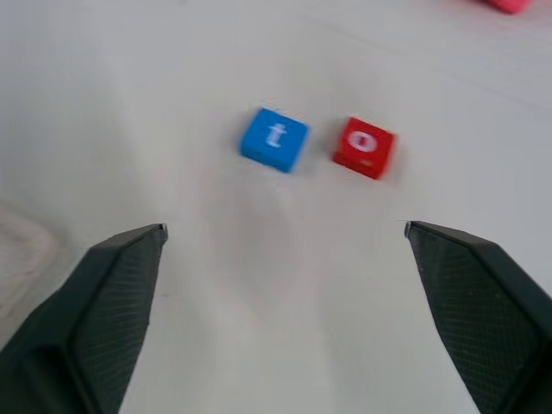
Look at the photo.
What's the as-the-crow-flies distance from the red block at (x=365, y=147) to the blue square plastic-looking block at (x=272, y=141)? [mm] The distance is about 51 mm.
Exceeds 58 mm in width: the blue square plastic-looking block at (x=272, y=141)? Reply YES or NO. NO.
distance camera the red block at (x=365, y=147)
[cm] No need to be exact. It's about 19 cm away.
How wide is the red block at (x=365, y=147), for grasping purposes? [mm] Approximately 29 mm.
